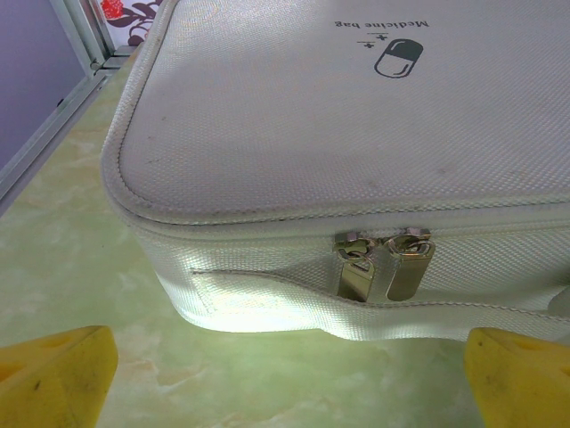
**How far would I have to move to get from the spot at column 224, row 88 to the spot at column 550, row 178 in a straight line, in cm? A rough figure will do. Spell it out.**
Twelve centimetres.

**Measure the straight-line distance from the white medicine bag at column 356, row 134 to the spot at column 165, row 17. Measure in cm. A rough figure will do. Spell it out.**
Fifteen centimetres.

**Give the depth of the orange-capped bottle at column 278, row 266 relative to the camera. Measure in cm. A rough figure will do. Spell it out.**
Not in frame.

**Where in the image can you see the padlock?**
Not in this picture.

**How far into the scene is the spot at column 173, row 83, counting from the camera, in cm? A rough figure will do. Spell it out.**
Fifteen centimetres.

